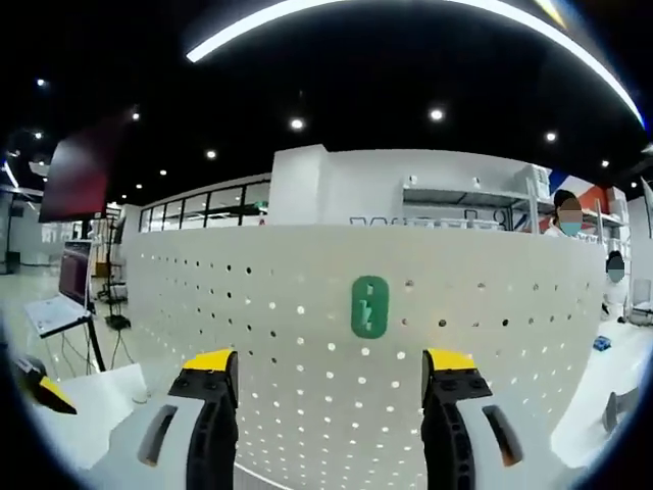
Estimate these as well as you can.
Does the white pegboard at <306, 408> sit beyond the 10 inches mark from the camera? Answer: No.
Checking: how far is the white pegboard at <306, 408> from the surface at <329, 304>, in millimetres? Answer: 105
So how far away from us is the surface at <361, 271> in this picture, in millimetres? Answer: 147
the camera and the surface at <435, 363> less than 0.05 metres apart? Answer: No.
